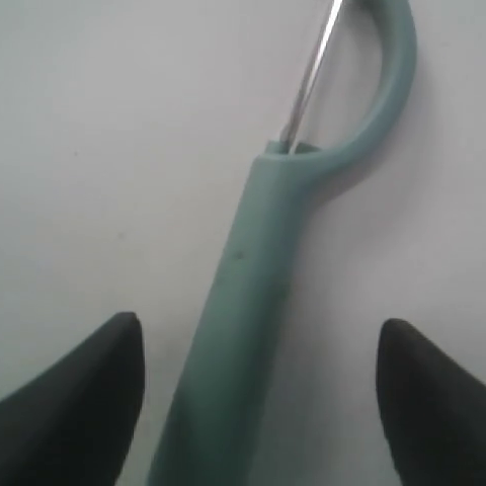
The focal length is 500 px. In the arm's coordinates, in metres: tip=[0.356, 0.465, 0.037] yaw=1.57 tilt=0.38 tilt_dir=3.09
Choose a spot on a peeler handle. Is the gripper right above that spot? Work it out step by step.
Peeler handle: pixel (210, 427)
Spot straight below the gripper: (260, 353)
Error right in the image ≈ -0.011 m
Error up in the image ≈ -0.016 m
Image right, in the arm's axes = (cos(yaw), sin(yaw)) = (cos(1.57), sin(1.57)) = (0.001, 1.000)
Image up, in the arm's axes = (-sin(yaw), cos(yaw)) = (-1.000, 0.001)
Move = error right · image right + error up · image up = -0.011 · (0.001, 1.000) + (-0.016) · (-1.000, 0.001) = (0.016, -0.011) m
Goal = tip + move = (0.356, 0.465) + (0.016, -0.011) = (0.372, 0.454) m
Length of the move = √(0.016² + (-0.011)²) = 0.019 m
Lined up (within 0.02 m)? 0.019 < 0.02, so yes
